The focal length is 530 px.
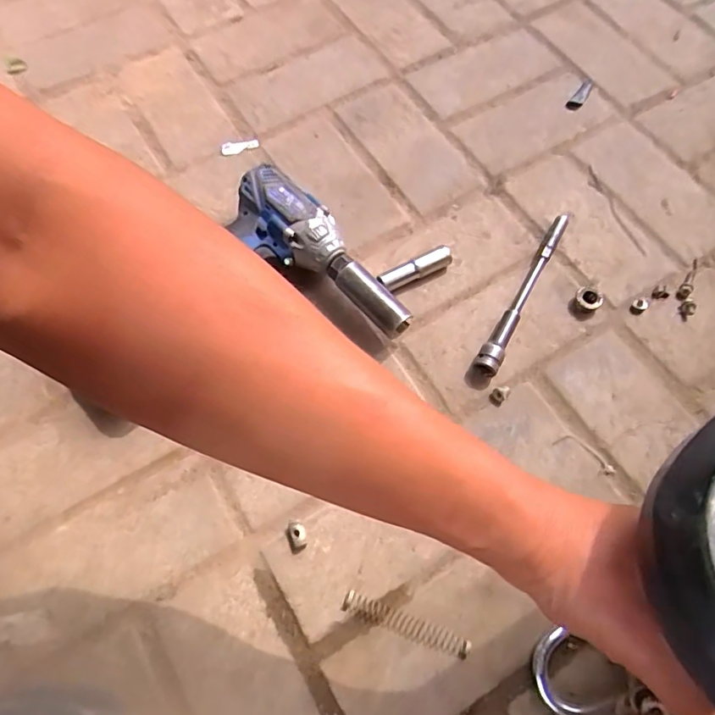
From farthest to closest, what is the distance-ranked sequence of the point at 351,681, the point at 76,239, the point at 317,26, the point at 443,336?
the point at 317,26, the point at 443,336, the point at 351,681, the point at 76,239

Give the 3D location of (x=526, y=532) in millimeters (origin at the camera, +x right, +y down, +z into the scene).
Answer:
(70, 72, 219)

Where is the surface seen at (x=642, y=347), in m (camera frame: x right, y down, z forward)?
(0.276, -0.009, 0.516)

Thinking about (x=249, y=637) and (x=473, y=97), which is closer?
(x=249, y=637)

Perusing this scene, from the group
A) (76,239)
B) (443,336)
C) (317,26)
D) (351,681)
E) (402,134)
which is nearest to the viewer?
(76,239)

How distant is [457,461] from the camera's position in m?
0.222

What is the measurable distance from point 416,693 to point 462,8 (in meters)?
0.793

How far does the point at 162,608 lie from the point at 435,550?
0.744 ft

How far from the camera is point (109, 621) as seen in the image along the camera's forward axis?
0.425 meters

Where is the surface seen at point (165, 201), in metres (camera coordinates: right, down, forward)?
(-0.070, -0.057, 0.194)

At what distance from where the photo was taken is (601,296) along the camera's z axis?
52.3 cm

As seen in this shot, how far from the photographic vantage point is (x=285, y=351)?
0.203 m

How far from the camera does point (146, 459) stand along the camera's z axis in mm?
474

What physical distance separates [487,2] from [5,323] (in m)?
0.734

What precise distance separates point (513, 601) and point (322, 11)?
0.739 meters

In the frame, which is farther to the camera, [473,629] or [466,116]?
[466,116]

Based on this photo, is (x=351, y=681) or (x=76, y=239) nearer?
(x=76, y=239)

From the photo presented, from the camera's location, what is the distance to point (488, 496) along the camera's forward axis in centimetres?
22.0

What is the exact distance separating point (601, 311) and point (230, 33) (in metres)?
0.597

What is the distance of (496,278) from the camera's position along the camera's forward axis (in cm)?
54.6

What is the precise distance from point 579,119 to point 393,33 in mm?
260

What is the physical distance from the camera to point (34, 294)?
18.3 cm

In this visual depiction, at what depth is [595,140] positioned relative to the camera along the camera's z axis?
60.1 centimetres
